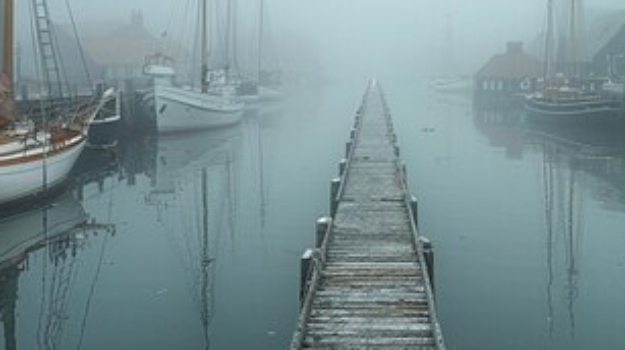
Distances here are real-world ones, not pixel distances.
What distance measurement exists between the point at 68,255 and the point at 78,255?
264 mm

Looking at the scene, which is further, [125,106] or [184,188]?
[125,106]

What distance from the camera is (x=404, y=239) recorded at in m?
17.7

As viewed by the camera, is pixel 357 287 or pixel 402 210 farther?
pixel 402 210

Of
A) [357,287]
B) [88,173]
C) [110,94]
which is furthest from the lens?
[110,94]

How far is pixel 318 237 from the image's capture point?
56.6 ft

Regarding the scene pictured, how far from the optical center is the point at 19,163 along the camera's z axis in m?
28.6

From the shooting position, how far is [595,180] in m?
36.9

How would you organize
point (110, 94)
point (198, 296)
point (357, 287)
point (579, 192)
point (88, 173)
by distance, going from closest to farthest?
point (357, 287) → point (198, 296) → point (579, 192) → point (88, 173) → point (110, 94)

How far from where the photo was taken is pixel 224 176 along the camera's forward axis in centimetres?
4011

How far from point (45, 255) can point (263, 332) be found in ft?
31.3

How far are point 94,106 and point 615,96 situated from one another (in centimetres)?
3630

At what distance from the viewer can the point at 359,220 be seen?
19745mm

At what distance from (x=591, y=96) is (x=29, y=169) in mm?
45583

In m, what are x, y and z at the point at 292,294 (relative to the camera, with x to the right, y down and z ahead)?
(-0.43, 2.59, 18.70)

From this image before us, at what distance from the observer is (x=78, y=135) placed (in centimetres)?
3664

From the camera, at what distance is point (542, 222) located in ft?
88.2

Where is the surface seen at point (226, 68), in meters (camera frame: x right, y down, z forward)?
(-7.57, -9.57, 77.74)

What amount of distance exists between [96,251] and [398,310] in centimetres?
1308

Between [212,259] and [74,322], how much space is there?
5968mm

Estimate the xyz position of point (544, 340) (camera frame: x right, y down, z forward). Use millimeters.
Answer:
(4130, 2954, 14938)

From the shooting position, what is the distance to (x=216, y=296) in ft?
61.5
